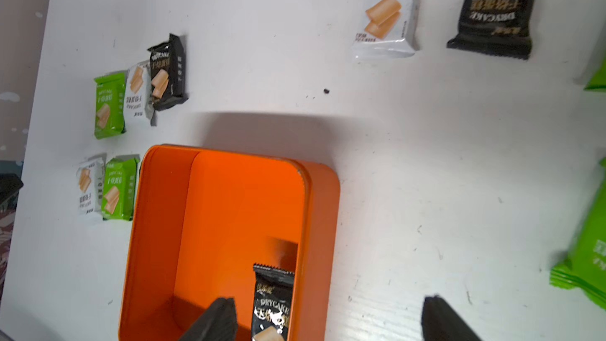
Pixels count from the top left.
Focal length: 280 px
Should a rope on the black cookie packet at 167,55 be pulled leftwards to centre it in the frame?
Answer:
no
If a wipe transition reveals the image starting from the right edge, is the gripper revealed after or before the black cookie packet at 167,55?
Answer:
before
